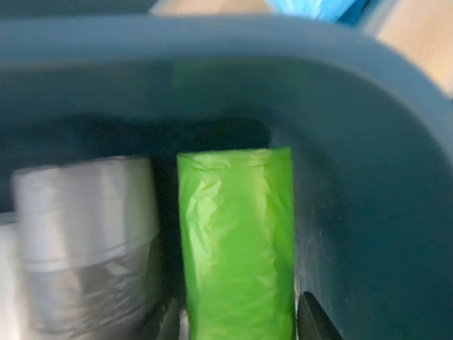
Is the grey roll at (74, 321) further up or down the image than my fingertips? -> down
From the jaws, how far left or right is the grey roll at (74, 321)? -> 46 mm left
